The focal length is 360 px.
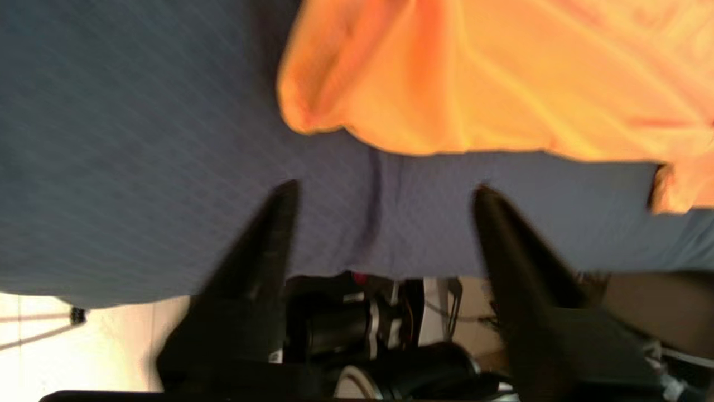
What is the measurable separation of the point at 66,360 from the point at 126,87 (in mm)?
755

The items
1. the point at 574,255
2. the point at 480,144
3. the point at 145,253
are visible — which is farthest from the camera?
the point at 574,255

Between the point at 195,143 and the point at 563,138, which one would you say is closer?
the point at 195,143

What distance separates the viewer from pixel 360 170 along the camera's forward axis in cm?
18.7

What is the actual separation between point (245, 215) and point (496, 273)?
11.8 centimetres

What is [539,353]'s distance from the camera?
0.08m

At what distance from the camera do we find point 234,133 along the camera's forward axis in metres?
0.15

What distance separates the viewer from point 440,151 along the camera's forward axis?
0.691ft

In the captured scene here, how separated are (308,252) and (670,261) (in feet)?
1.71

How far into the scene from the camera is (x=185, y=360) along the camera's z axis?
0.07 metres

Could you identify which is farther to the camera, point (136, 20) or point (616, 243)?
point (616, 243)

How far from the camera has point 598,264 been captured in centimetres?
39.0

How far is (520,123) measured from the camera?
0.22 meters

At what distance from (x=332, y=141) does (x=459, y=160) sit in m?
0.09

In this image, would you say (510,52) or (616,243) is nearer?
(510,52)

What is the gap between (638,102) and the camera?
10.92 inches

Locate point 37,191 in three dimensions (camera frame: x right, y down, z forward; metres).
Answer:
(-0.111, -0.005, 0.125)

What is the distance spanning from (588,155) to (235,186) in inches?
9.58

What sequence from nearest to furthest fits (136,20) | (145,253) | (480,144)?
1. (136,20)
2. (145,253)
3. (480,144)

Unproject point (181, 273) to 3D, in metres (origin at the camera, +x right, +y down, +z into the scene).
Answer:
(-0.089, 0.034, 0.183)

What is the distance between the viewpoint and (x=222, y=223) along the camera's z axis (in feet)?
0.56

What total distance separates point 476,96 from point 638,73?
0.558 ft

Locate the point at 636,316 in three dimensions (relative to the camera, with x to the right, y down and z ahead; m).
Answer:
(0.962, 0.383, 1.252)
